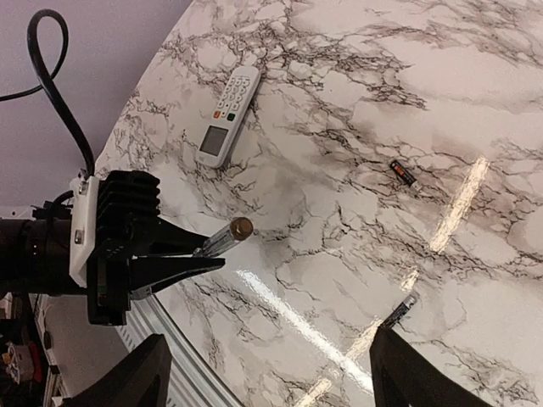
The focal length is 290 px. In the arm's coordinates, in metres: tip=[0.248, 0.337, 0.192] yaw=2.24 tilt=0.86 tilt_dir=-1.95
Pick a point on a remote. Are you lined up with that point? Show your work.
Remote: pixel (229, 114)
Spot straight below the gripper: (369, 299)
Offset right in the picture ≈ -0.147 m
Offset up in the picture ≈ 0.222 m
Picture right, in the arm's axes = (cos(yaw), sin(yaw)) = (cos(2.24), sin(2.24)) = (-0.620, 0.784)
Picture up, in the arm's axes = (-sin(yaw), cos(yaw)) = (-0.784, -0.620)
Move = offset right × picture right + offset up × picture up = -0.147 × (-0.620, 0.784) + 0.222 × (-0.784, -0.620) = (-0.083, -0.253) m
Target = tip + move = (0.248, 0.337) + (-0.083, -0.253) = (0.165, 0.084) m
Length of the move = √((-0.083)² + (-0.253)²) = 0.266 m
Lined up (within 0.02 m)? 0.266 ≥ 0.02, so no
